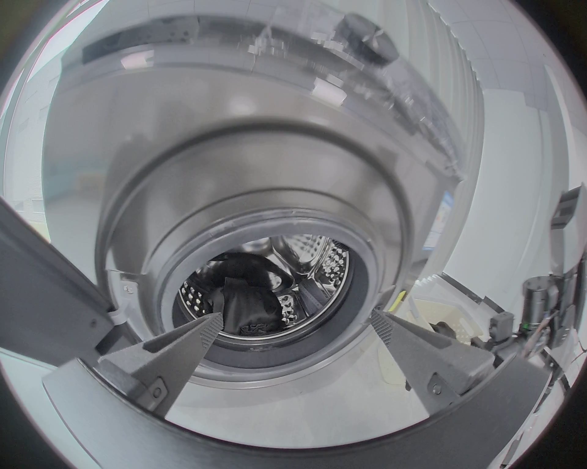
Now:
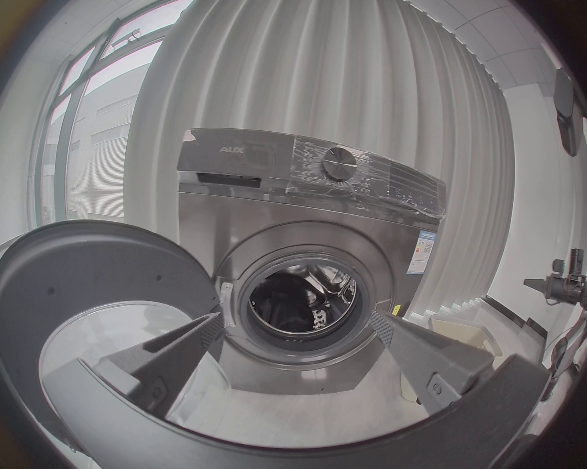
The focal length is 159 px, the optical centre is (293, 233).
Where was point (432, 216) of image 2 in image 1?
[458, 174]
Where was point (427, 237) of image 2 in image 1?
[447, 201]
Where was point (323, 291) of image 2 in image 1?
[290, 272]
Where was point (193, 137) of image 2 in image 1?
out of view
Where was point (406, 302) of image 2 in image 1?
[410, 286]
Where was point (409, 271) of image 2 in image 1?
[425, 246]
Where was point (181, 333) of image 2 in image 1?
on the gripper
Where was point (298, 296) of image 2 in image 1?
[259, 281]
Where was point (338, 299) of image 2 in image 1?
[309, 281]
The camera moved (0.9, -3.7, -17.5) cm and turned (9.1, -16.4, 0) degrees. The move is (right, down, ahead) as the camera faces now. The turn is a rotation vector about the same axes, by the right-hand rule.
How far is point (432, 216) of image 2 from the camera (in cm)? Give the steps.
Same point in image 1: (458, 174)
Lens distortion: too large to triangulate
Estimated depth ≈ 28.4 cm
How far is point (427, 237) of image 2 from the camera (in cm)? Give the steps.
Same point in image 1: (447, 201)
Lens distortion: too large to triangulate
Estimated depth ≈ 30.7 cm
